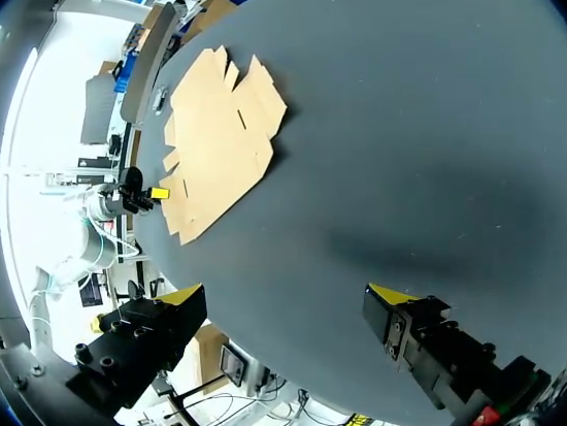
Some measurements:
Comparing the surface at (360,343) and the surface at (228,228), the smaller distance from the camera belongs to the surface at (360,343).
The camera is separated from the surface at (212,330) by 119cm.
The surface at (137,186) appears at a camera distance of 46cm.
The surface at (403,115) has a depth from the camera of 17cm.
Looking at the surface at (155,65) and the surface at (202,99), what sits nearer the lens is the surface at (202,99).
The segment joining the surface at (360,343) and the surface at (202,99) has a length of 48cm.
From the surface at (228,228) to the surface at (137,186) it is 33cm.
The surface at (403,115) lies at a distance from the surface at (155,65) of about 222cm.
